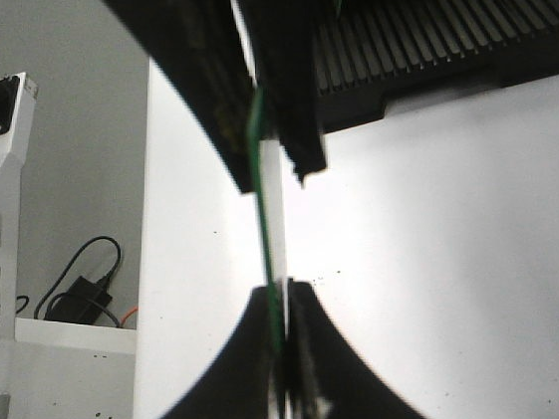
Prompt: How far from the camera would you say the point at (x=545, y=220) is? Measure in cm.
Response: 30 cm

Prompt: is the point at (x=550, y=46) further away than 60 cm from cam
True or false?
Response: false

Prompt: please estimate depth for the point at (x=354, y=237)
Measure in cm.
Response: 32 cm

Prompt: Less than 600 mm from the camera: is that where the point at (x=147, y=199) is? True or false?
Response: true

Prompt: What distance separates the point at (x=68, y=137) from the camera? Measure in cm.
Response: 157 cm

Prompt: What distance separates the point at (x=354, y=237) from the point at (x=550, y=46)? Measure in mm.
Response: 188 mm

